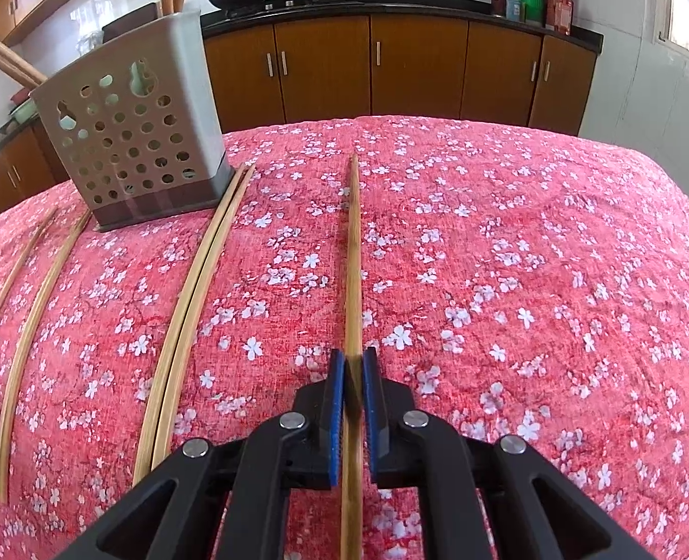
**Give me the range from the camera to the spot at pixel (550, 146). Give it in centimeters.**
Close to 27.3 cm.

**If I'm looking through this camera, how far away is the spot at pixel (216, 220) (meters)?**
About 0.189 m.

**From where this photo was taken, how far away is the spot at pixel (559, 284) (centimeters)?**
Close to 14.6 cm.

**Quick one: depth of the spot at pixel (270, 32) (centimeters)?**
Roughly 91.7 cm from the viewpoint.

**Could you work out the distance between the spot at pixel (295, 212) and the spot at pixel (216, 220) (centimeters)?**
5.2 cm or so.

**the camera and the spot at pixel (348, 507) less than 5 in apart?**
Yes

